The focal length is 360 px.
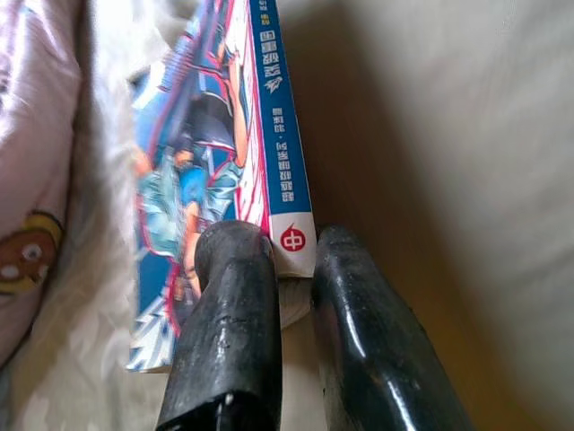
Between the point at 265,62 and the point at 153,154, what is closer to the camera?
the point at 265,62

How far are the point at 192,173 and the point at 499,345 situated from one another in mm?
144

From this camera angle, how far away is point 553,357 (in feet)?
0.275

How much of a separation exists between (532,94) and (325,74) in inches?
3.13

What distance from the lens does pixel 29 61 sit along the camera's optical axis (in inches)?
13.42

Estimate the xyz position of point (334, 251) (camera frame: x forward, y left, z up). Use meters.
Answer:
(0.077, -0.011, -0.009)

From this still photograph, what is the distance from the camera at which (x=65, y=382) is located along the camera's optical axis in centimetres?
23.7

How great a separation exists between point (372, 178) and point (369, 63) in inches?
1.91

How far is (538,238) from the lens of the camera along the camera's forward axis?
9.1 centimetres

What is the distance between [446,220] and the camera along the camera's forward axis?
4.29 inches

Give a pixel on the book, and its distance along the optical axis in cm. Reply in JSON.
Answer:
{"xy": [216, 171], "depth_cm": 16.5}

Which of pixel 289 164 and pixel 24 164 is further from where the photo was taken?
pixel 24 164

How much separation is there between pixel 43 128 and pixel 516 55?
1.097ft

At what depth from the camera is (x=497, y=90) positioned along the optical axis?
107 mm

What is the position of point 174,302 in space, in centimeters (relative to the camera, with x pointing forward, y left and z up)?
(16.4, 5.0, -4.1)

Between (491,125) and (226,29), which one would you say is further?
(226,29)

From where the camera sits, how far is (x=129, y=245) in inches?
9.19

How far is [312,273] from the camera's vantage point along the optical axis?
0.090 metres
